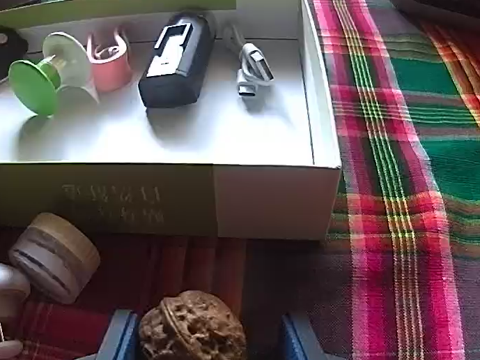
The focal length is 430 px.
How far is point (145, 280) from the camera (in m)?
0.143
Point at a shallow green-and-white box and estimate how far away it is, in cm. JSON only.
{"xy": [265, 199], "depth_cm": 13.1}
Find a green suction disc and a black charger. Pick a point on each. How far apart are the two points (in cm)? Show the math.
Green suction disc: at (33, 88), depth ≈ 19.2 cm
Black charger: at (177, 67), depth ≈ 18.7 cm
Offset across the image ≈ 7.2 cm
Depth offset = 19.2 - 18.7 = 0.5 cm
Distance = √(offset across the image² + depth offset²) = √(7.2² + 0.5²) = 7.2 cm
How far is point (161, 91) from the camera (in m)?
0.191
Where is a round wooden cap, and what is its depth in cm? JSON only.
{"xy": [54, 257], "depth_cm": 12.5}
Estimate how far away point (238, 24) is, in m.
0.229
